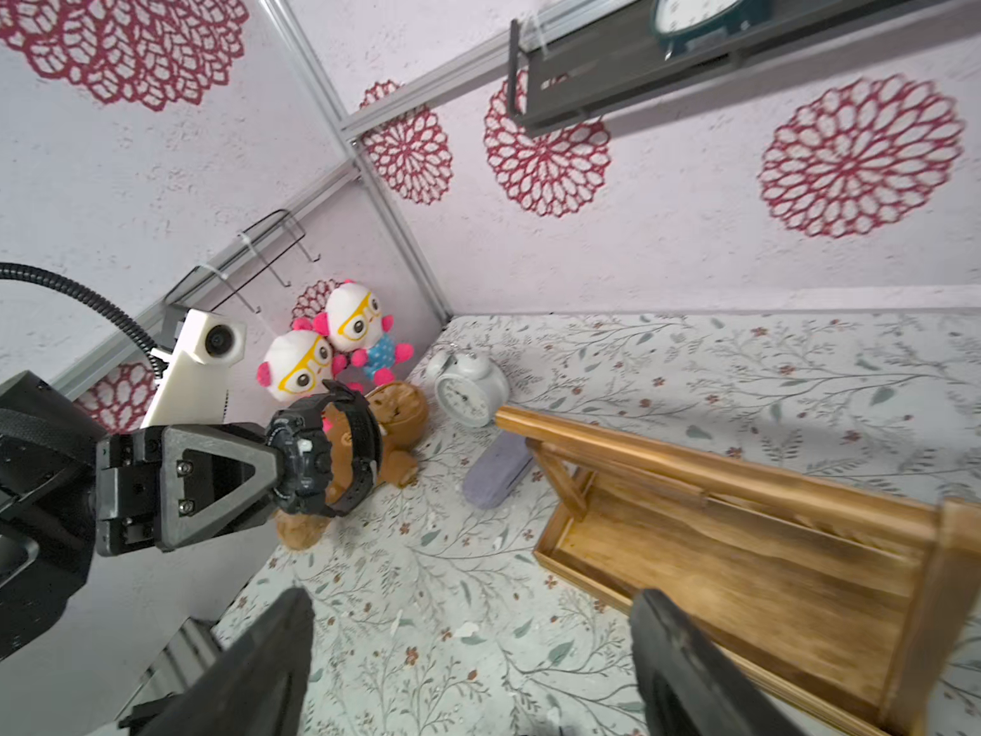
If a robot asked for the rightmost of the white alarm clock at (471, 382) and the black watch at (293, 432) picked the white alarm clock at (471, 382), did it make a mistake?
no
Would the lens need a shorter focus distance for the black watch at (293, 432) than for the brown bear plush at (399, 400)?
yes
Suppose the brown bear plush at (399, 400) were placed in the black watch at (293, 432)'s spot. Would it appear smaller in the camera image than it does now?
no
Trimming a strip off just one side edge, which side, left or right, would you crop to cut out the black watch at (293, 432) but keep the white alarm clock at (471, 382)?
left
